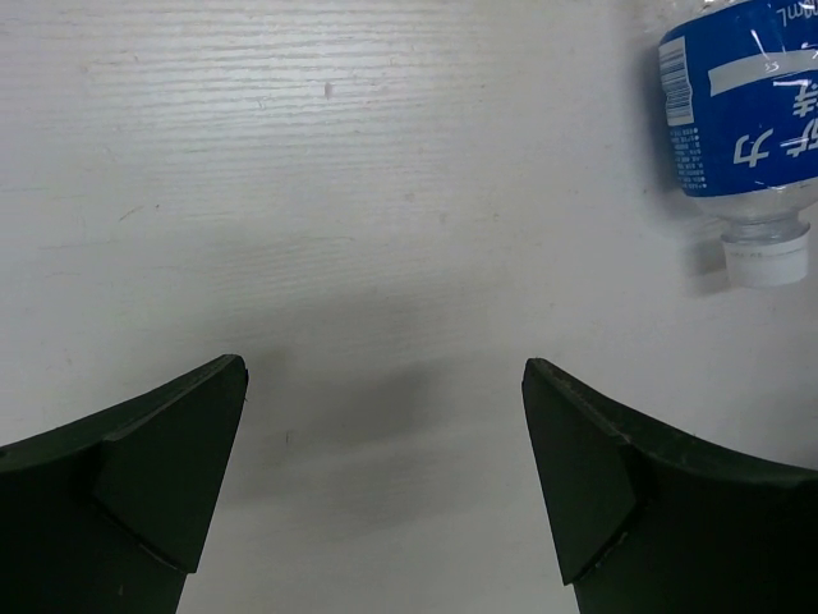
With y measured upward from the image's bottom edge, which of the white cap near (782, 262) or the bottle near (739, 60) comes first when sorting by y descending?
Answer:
the bottle
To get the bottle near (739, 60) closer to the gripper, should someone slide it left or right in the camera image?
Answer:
left
